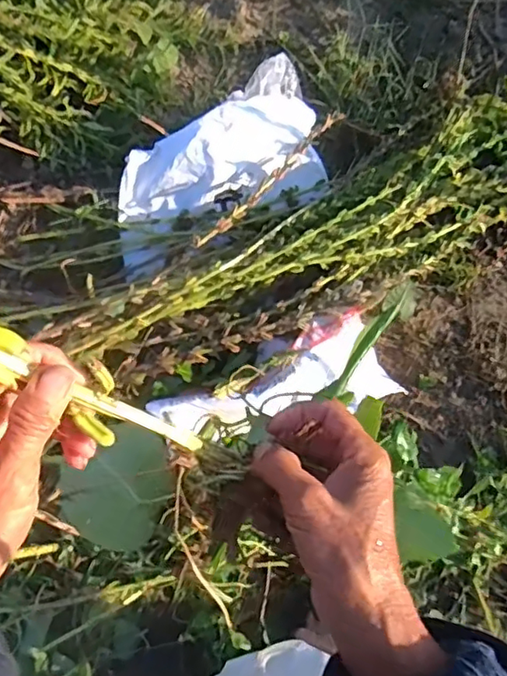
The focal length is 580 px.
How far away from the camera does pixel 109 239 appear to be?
1353mm

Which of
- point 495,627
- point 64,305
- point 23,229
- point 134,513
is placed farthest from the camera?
point 23,229

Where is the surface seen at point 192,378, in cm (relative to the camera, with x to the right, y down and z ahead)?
(-12.3, 8.2, 117.5)

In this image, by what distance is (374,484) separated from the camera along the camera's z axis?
0.317m

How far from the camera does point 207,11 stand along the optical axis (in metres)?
1.482

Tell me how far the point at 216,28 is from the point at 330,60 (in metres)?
0.305

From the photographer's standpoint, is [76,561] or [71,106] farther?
[71,106]

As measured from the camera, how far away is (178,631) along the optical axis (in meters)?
1.080

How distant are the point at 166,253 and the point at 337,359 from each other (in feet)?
1.479

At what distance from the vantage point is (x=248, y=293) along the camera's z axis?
1235mm

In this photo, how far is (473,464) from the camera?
1124 mm

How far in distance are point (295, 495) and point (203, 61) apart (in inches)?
54.96

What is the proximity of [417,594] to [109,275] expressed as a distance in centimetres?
91.2

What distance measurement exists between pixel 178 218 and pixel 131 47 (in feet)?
1.510

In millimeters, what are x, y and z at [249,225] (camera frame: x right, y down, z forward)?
(-9, -254, 1319)

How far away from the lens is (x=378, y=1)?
57.59 inches

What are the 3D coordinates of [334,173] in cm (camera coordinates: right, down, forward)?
(18.8, -38.0, 134.8)

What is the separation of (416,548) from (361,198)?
2.360 feet

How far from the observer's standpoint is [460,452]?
1.150m

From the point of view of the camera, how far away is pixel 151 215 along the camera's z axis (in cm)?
134.3

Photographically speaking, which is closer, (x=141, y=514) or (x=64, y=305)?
(x=141, y=514)

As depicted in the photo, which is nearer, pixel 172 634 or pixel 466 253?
pixel 172 634

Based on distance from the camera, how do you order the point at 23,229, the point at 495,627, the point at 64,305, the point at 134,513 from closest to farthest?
the point at 134,513 < the point at 495,627 < the point at 64,305 < the point at 23,229
